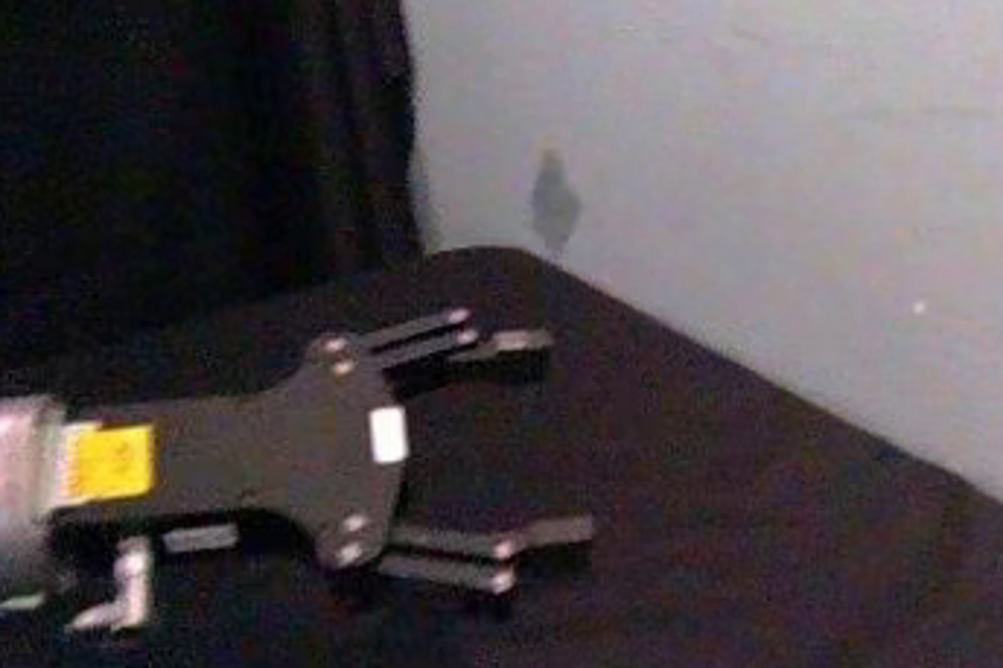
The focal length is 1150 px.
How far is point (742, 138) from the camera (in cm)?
60.6
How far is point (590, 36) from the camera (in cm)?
68.7
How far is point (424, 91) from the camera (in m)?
0.901
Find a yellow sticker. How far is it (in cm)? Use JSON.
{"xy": [115, 462], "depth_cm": 32.1}
